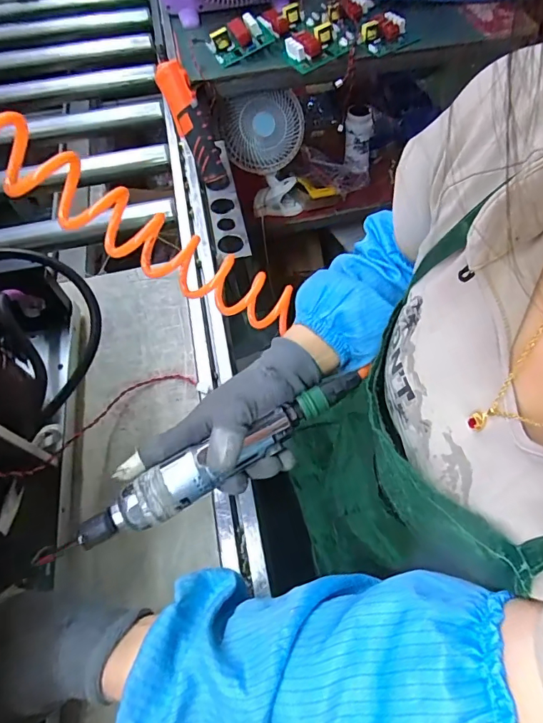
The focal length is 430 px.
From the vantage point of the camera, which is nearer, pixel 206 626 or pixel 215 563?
pixel 206 626

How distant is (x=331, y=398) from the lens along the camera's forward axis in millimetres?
387

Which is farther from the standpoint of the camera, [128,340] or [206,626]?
[128,340]

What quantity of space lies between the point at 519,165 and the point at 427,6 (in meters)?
0.90

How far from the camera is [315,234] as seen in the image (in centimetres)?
122.5

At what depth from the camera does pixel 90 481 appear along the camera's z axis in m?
0.47

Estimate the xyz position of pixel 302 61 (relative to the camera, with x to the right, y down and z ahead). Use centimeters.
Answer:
(6.0, -57.9, 77.9)

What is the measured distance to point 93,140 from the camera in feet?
2.79

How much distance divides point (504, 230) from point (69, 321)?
1.723 ft

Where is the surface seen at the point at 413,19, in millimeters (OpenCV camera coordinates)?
(289, -700, 797)

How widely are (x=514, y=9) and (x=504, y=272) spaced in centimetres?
102.5

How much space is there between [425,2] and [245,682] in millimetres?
1155

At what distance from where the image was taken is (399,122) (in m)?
1.22

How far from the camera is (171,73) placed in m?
0.62

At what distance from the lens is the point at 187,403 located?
518 millimetres

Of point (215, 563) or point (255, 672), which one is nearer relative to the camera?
point (255, 672)

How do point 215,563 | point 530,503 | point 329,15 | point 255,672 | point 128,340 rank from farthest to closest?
point 329,15, point 128,340, point 215,563, point 255,672, point 530,503

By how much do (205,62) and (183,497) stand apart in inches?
32.07

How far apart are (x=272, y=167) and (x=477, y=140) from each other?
89.5cm

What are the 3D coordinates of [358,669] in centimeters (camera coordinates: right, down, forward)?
(4.9, 16.7, 25.1)

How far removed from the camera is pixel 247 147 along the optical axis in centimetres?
99.2

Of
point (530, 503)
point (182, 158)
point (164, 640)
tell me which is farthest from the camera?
point (182, 158)

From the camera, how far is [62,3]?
1.04 m
